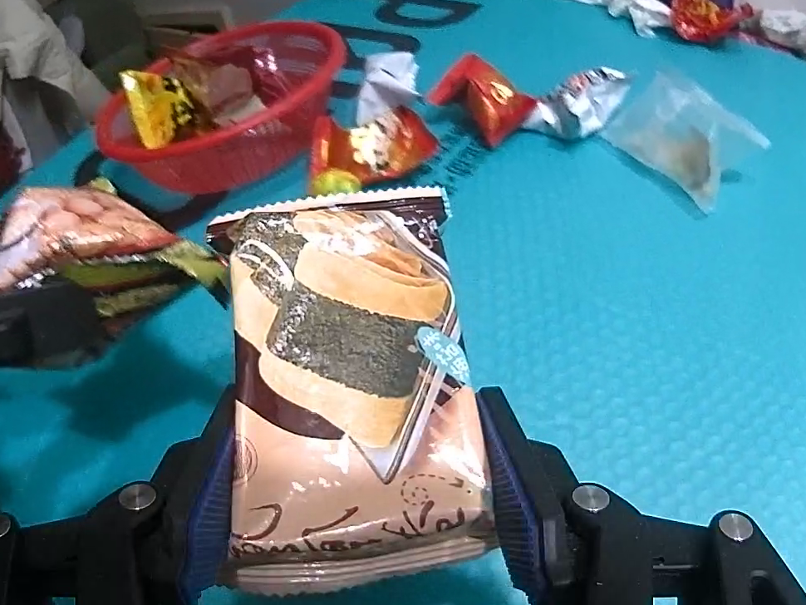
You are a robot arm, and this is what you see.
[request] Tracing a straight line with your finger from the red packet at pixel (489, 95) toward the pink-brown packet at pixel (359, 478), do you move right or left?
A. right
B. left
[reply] B
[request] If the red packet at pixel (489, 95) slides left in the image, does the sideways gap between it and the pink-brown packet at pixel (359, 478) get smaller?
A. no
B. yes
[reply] B
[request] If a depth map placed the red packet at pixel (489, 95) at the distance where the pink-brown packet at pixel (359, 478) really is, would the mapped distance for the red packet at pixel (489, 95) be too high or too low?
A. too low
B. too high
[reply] A
